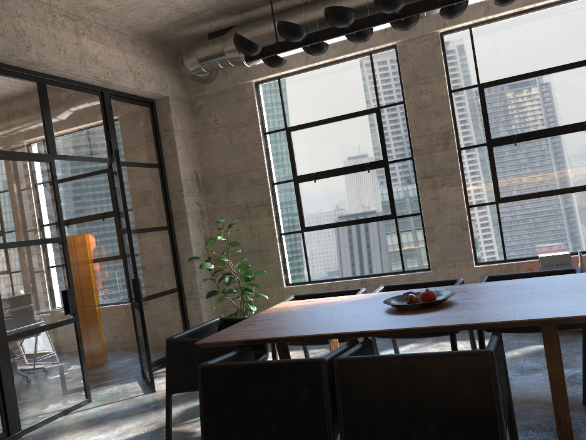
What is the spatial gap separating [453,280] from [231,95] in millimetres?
3810

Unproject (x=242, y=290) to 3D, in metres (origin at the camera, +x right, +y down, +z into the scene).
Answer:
(-0.58, 0.81, 6.43)

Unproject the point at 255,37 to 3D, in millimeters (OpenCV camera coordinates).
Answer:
(-398, -1931, 5914)

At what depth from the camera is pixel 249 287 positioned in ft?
22.8

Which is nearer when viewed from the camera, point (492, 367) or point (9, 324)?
point (492, 367)

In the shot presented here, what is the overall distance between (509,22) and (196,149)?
391 centimetres

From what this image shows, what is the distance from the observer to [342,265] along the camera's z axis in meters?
6.52

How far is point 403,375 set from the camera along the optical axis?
2.36 metres

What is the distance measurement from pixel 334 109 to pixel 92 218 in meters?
3.84

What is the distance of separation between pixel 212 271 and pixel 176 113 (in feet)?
6.58

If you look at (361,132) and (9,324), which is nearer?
(9,324)

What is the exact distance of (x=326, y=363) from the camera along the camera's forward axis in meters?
2.52

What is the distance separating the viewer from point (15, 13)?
4.80m

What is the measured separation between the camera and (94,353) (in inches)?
271

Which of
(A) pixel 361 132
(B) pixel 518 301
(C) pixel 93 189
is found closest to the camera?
(B) pixel 518 301

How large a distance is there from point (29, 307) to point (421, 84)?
14.6ft

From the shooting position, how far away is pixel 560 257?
5.09 m

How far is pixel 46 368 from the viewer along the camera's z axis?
4.84m

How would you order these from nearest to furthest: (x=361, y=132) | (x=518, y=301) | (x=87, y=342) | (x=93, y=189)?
(x=518, y=301) → (x=361, y=132) → (x=87, y=342) → (x=93, y=189)

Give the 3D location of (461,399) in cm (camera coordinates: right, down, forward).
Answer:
(69, 73, 225)

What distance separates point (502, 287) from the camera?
354 centimetres

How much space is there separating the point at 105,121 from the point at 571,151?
4836mm

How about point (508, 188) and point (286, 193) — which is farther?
point (286, 193)
